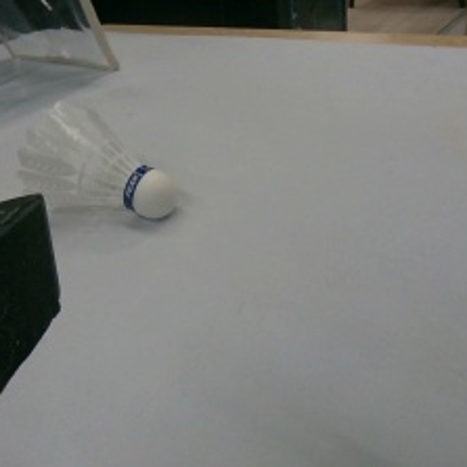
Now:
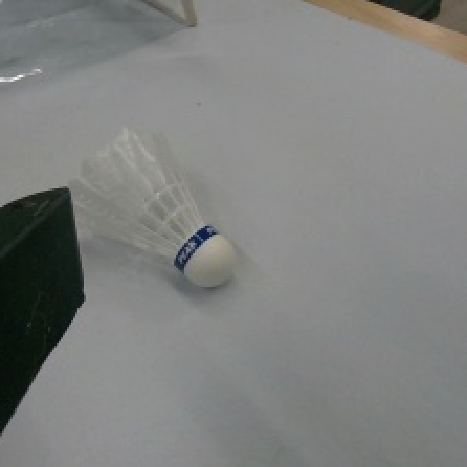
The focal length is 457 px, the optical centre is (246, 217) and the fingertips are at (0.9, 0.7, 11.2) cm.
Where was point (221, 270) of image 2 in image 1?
[165, 196]
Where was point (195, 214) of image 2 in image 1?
[134, 159]
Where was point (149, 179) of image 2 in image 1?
[88, 138]
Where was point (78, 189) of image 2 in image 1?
[26, 156]
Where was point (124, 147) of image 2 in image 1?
[59, 115]
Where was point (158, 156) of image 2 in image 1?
[93, 122]
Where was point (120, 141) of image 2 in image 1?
[57, 113]
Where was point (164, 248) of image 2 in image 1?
[115, 198]
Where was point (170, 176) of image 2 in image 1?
[106, 134]
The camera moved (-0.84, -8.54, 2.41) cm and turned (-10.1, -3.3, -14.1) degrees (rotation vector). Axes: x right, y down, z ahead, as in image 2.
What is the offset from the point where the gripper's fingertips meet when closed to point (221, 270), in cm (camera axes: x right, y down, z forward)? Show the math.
In image 1: (165, 196)
Lens distortion: small
With the camera's turn undone = (165, 196) rotated by (10.1, 3.3, 14.1) degrees = (208, 99)
Parallax in y = 99 - 270 = -171 px
Pixels from centre = 99 - 217 = -118 px
Depth = (focal length * move down - pixels from centre * move ahead) / parallax = (457 * (-8.54) - (-118) * 2.41) / (-171) = (-3902.78 - (-284.38)) / (-171) = -3618.4 / (-171) = 21.2 cm
Right of the camera = (x - centre x) * depth / focal length = (221 - 246) * 21.2 / 457 = -1.2 cm
Down from the camera = (y - centre y) * depth / focal length = (270 - 217) * 21.2 / 457 = 2.5 cm
Offset = (right, down, depth) - fingertips = (-1.2, 2.5, 21.2) - (0.9, 0.7, 11.2) = (-2.1, 1.8, 10.0) cm
If I closed now, would that point be between the fingertips? no
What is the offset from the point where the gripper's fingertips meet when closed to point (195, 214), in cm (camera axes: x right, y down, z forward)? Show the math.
In image 1: (134, 159)
Lens distortion: small
With the camera's turn undone = (134, 159) rotated by (10.1, 3.3, 14.1) degrees = (185, 53)
Parallax in y = 53 - 214 = -161 px
Pixels from centre = 53 - 217 = -164 px
Depth = (focal length * move down - pixels from centre * move ahead) / parallax = (457 * (-8.54) - (-164) * 2.41) / (-161) = (-3902.78 - (-395.24)) / (-161) = -3507.54 / (-161) = 21.8 cm
Right of the camera = (x - centre x) * depth / focal length = (195 - 246) * 21.8 / 457 = -2.4 cm
Down from the camera = (y - centre y) * depth / focal length = (214 - 217) * 21.8 / 457 = -0.1 cm
Offset = (right, down, depth) - fingertips = (-2.4, -0.1, 21.8) - (0.9, 0.7, 11.2) = (-3.3, -0.8, 10.6) cm
If I closed now, would that point be between the fingertips? no
